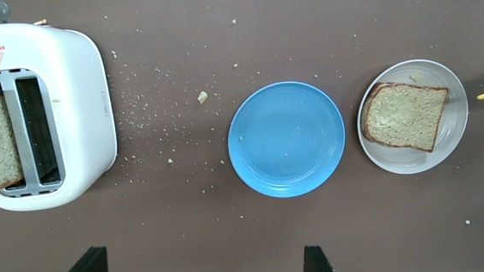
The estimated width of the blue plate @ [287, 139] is 19.8 cm.
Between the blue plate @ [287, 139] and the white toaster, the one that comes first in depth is the white toaster.
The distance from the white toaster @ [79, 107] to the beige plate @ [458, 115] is 60.7 cm.
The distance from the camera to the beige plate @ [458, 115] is 57.5 cm.
